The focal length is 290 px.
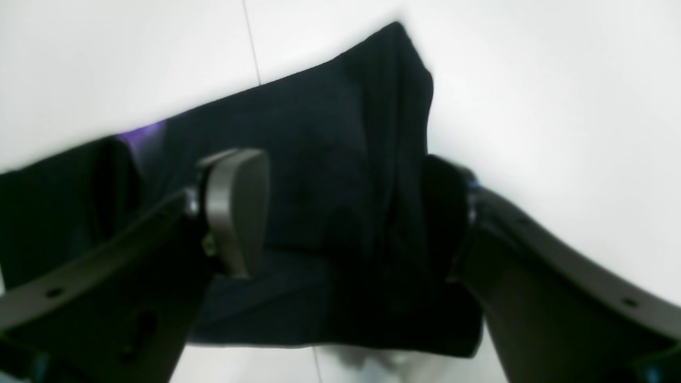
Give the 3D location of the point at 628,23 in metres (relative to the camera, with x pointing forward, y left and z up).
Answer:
(0.187, -0.188, 0.111)

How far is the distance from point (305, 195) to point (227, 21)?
0.157 m

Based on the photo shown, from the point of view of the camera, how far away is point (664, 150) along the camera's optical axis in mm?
177

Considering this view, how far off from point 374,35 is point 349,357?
0.785 feet

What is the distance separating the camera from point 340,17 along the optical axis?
21.5 centimetres

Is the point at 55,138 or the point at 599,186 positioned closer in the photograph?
the point at 599,186

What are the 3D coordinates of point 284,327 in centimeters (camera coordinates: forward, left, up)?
(21.8, 4.3, -10.2)

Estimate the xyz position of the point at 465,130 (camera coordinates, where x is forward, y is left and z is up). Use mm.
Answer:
(201, -86, 43)

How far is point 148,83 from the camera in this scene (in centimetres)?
25.4

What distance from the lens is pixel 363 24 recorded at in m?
0.211

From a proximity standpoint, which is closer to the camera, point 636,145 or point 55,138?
point 636,145

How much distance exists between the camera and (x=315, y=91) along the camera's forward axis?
0.213 metres

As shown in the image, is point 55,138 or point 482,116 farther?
point 55,138

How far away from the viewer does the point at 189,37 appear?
24.3 cm

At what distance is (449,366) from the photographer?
0.209 meters

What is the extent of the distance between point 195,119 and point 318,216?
5.02 inches

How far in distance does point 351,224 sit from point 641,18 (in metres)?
0.233

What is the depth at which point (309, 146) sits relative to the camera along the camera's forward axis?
0.692ft

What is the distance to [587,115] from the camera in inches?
7.43

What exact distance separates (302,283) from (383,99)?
143 mm

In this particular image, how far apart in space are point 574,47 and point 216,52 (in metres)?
0.262
